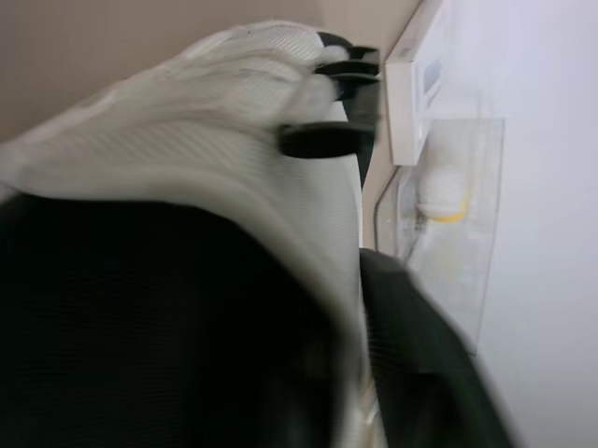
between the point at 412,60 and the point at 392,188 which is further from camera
The point at 392,188.
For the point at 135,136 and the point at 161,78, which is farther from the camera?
The point at 161,78.
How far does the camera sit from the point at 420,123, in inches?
Approx. 13.2 in.
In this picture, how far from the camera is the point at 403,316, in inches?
Approx. 2.6 in.
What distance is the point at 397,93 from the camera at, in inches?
Approx. 11.6 in.
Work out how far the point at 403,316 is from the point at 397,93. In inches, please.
Approx. 10.5 in.
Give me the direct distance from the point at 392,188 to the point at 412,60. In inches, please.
Approx. 4.4 in.
